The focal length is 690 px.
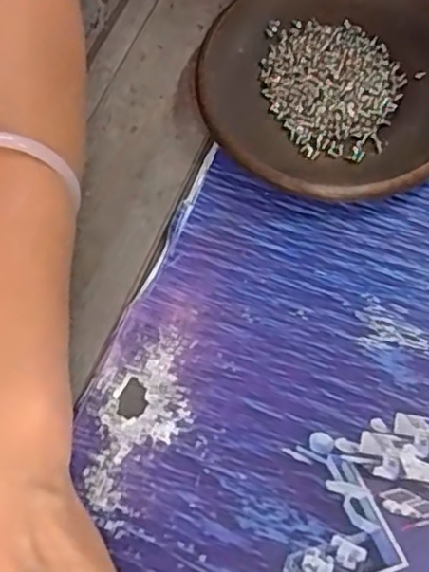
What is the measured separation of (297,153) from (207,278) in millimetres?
62

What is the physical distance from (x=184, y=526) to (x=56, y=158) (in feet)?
0.43

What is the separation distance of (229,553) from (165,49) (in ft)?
0.69

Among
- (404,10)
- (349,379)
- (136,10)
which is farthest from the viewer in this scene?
(136,10)

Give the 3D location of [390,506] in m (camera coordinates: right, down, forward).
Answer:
(0.059, 0.073, 0.235)

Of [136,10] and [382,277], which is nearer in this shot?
[382,277]

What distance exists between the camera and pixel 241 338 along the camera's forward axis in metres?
0.26

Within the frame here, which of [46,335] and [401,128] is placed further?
[401,128]

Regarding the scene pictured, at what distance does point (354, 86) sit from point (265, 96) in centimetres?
3.7

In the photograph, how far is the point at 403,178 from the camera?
0.25 meters

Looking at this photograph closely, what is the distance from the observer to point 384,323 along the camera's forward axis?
0.25 m

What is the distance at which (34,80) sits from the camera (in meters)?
0.25

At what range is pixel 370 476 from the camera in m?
0.24

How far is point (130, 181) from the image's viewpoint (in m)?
0.29

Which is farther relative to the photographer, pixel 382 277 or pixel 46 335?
pixel 382 277

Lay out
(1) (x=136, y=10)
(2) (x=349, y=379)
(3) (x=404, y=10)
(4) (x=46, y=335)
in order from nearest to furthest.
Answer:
(4) (x=46, y=335), (2) (x=349, y=379), (3) (x=404, y=10), (1) (x=136, y=10)

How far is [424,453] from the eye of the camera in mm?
239

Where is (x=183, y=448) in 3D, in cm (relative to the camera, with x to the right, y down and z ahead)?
(-1.0, 5.5, 24.5)

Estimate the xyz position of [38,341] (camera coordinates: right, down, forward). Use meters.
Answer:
(-0.055, 0.017, 0.221)

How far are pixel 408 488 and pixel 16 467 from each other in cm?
12.7

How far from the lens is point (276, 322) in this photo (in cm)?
25.9

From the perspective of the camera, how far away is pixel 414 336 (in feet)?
0.83

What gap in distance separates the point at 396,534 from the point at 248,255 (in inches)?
4.34
